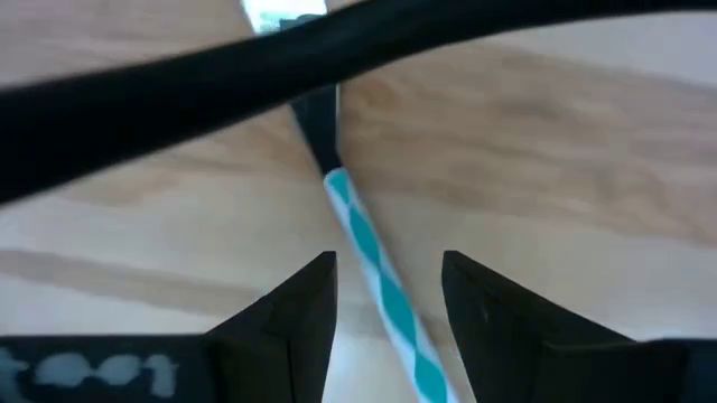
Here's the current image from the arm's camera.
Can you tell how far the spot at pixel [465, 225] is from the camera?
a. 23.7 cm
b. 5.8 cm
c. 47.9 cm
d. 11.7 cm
d.
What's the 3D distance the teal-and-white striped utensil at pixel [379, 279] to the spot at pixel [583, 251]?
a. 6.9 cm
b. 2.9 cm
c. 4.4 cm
a.
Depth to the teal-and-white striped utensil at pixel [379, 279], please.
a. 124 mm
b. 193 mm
a.
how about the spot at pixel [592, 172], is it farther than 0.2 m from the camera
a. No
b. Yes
a.
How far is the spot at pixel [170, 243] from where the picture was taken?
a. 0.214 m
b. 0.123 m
b.
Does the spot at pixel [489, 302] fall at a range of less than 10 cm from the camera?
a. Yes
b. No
a.
